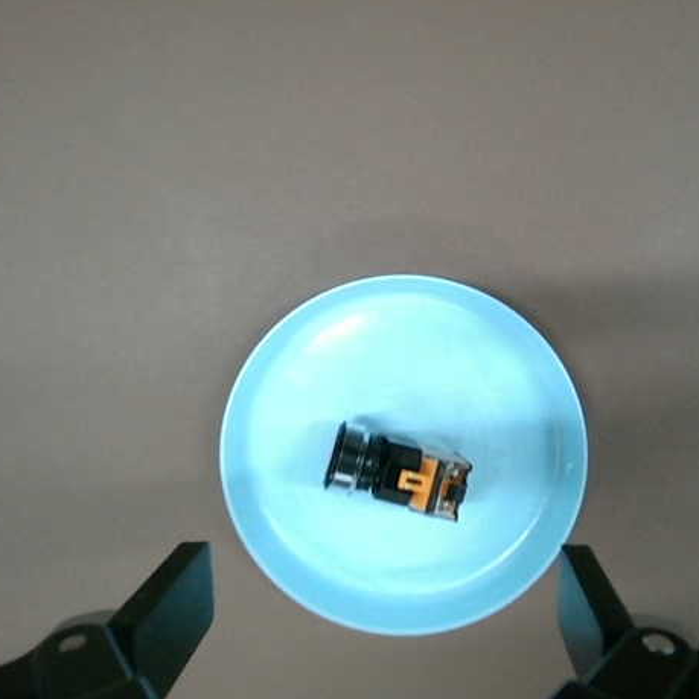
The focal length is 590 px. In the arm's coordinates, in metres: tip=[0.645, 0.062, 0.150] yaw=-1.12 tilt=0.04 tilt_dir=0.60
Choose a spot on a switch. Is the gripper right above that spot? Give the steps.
Switch: pixel (404, 472)
Where the gripper would land: (402, 473)
Error right in the image ≈ 0.000 m
Error up in the image ≈ 0.001 m
Image right, in the arm's axes = (cos(yaw), sin(yaw)) = (cos(-1.12), sin(-1.12)) = (0.436, -0.900)
Image up, in the arm's axes = (-sin(yaw), cos(yaw)) = (0.900, 0.436)
Move = error right * image right + error up * image up = 0.000 * (0.436, -0.900) + 0.001 * (0.900, 0.436) = (0.001, 0.000) m
New position = tip + move = (0.645, 0.062) + (0.001, 0.000) = (0.646, 0.062) m
Distance to move = sqrt(0.001^2 + 0.000^2) = 0.001 m
Lined up (within 0.02 m)? 0.001 < 0.02, so yes
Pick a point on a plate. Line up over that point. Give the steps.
Plate: pixel (389, 364)
Where the gripper would land: (402, 473)
Error right in the image ≈ -0.007 m
Error up in the image ≈ 0.050 m
Image right, in the arm's axes = (cos(yaw), sin(yaw)) = (cos(-1.12), sin(-1.12)) = (0.436, -0.900)
Image up, in the arm's axes = (-sin(yaw), cos(yaw)) = (0.900, 0.436)
Move = error right * image right + error up * image up = -0.007 * (0.436, -0.900) + 0.050 * (0.900, 0.436) = (0.042, 0.028) m
New position = tip + move = (0.645, 0.062) + (0.042, 0.028) = (0.687, 0.090) m
Distance to move = sqrt(0.042^2 + 0.028^2) = 0.050 m
Lined up before moving (within 0.02 m)? 0.050 >= 0.02, so no
